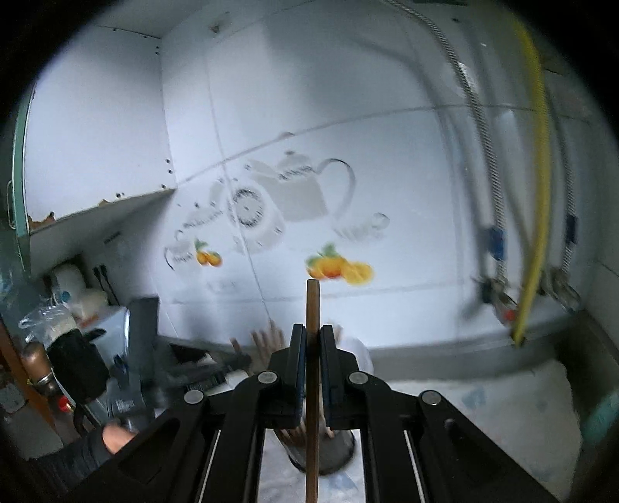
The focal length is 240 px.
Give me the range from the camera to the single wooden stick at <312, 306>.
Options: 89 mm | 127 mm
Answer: 127 mm
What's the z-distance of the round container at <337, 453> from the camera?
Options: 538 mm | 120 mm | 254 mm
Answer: 254 mm
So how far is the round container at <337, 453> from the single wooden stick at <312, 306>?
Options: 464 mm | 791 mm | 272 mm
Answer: 272 mm
